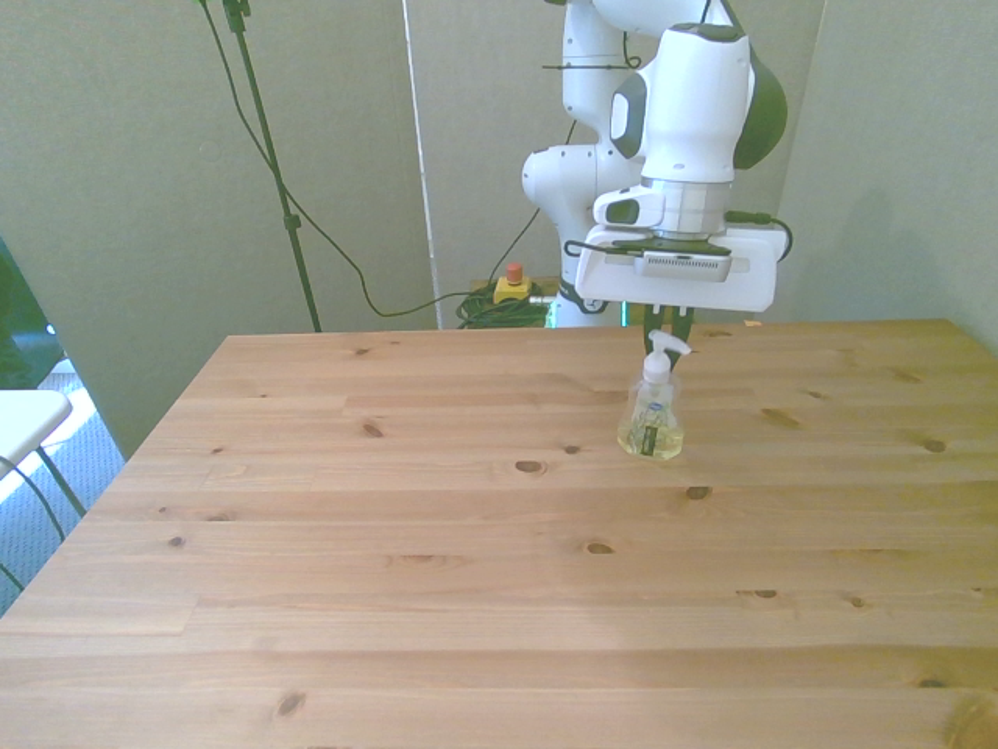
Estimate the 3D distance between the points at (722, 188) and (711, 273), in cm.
8.3
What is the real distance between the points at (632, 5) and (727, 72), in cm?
26.5
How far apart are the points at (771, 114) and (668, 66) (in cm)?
14.8
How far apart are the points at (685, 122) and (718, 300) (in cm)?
17.4
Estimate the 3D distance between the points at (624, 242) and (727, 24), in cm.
29.3
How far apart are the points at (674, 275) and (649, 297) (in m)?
0.03
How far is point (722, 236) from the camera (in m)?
0.59
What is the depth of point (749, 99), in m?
0.62
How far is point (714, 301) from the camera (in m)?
0.62
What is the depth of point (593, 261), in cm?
62.6
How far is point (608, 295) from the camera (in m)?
0.64
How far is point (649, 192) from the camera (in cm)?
57.8
